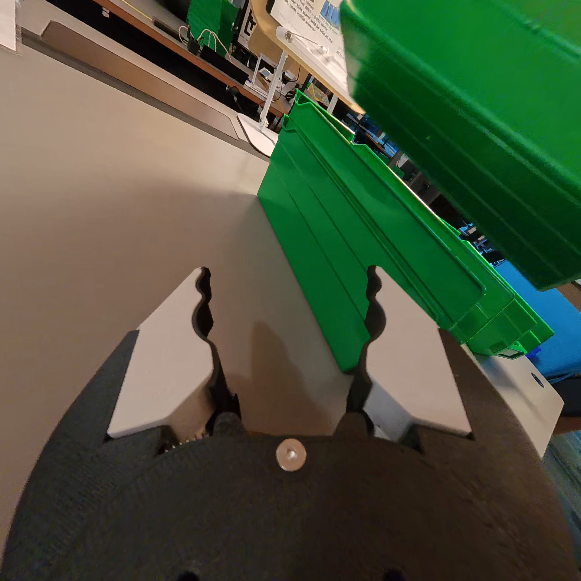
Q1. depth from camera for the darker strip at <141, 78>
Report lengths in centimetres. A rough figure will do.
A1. 37 cm.

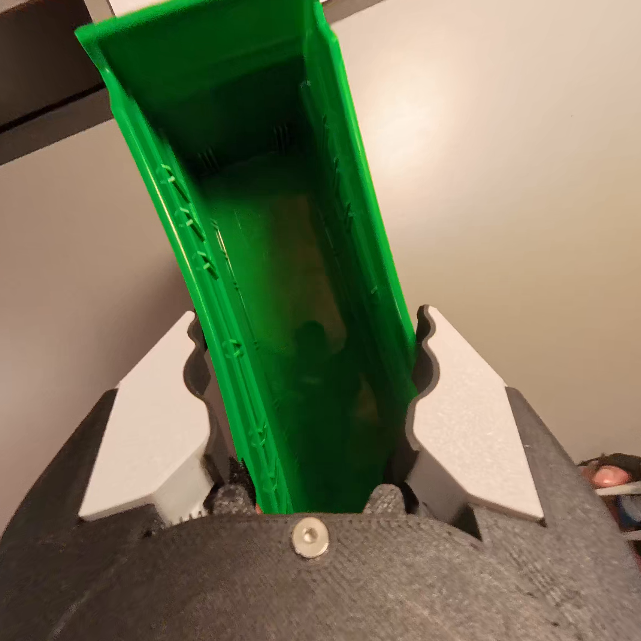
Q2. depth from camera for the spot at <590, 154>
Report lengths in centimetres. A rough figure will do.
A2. 33 cm.

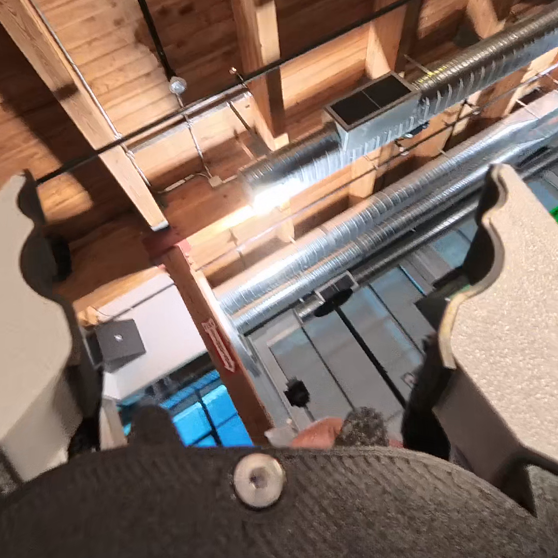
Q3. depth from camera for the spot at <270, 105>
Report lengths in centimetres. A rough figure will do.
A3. 298 cm.

